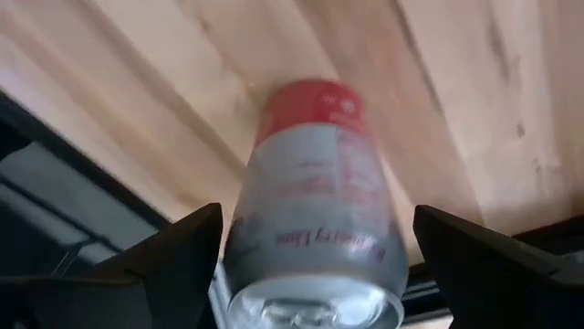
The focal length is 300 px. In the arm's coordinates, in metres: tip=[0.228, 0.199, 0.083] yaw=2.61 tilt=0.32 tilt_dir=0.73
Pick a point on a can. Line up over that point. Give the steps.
Can: pixel (315, 260)
Spot straight below the gripper: (326, 214)
Error right in the image: about -0.003 m
Error up in the image: about 0.013 m, after correcting for the viewing angle (in raw pixels, the point is below the landing spot)
Image right, in the arm's axes = (cos(yaw), sin(yaw)) = (cos(2.61), sin(2.61)) = (-0.862, 0.507)
Image up, in the arm's axes = (-sin(yaw), cos(yaw)) = (-0.507, -0.862)
Move = error right * image right + error up * image up = -0.003 * (-0.862, 0.507) + 0.013 * (-0.507, -0.862) = (-0.004, -0.013) m
Target = tip + move = (0.228, 0.199) + (-0.004, -0.013) = (0.224, 0.186) m
Distance to move = sqrt((-0.004)^2 + (-0.013)^2) = 0.014 m
Lined up before the move (within 0.02 m)? 0.014 < 0.02, so yes
